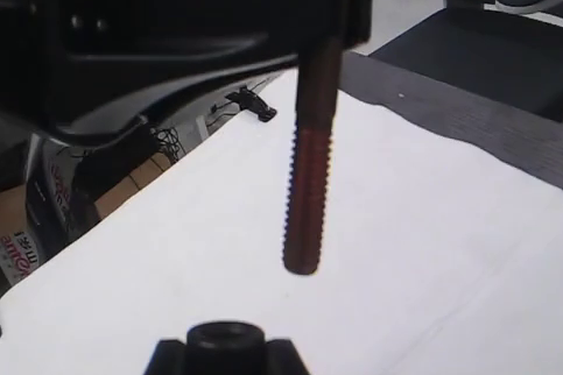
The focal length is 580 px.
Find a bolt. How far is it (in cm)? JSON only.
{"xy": [307, 172], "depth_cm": 10.3}
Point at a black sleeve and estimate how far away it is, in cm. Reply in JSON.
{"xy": [226, 339], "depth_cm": 10.2}
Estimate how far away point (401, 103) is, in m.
0.576
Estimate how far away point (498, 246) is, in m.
0.398
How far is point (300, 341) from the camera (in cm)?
39.1
